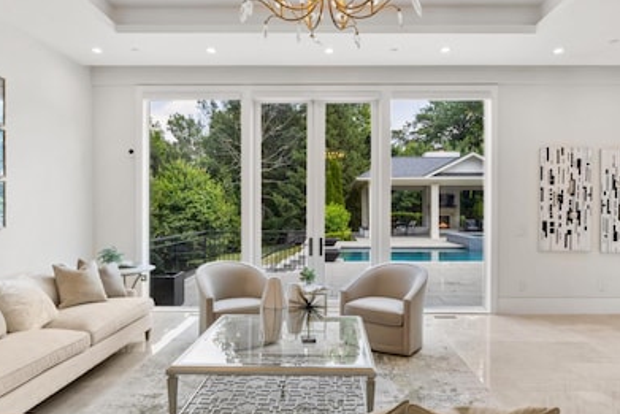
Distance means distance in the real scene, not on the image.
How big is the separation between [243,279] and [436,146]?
9.90ft

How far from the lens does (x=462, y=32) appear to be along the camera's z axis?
491 centimetres

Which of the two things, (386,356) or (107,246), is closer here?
(386,356)

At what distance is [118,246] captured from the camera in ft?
20.9

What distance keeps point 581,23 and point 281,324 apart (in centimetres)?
382

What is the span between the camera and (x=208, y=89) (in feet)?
20.9

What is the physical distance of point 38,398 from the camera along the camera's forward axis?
10.1 feet

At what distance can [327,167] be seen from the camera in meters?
6.31

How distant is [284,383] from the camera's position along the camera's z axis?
3657mm

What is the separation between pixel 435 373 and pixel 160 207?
13.4 feet

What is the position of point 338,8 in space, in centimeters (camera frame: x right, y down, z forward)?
(18, -122, 319)

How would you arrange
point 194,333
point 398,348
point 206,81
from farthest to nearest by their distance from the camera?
point 206,81 → point 194,333 → point 398,348

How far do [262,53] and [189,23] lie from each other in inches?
35.1

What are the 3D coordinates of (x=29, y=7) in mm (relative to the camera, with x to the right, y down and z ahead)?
(-2376, -1692, 4506)

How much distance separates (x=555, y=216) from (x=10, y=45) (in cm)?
613

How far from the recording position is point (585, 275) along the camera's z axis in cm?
608

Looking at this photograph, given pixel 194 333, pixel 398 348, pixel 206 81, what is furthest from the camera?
pixel 206 81

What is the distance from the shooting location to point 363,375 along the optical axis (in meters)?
2.78

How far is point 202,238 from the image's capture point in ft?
21.1

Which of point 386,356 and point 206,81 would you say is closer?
point 386,356

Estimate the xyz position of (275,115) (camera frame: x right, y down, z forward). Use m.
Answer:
(-0.42, -1.14, 6.39)

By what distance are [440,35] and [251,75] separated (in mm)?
2372

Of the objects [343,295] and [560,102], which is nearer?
[343,295]
